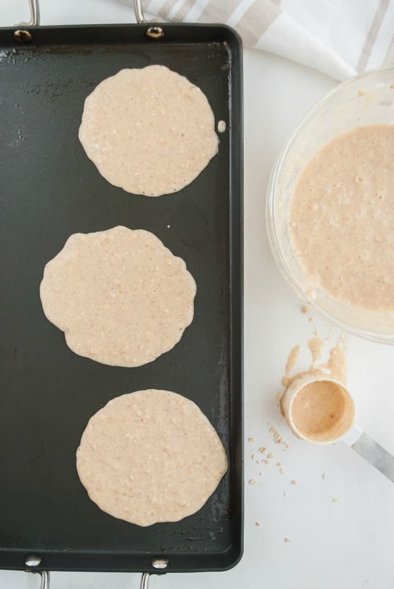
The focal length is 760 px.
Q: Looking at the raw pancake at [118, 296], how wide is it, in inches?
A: 5.1 inches.
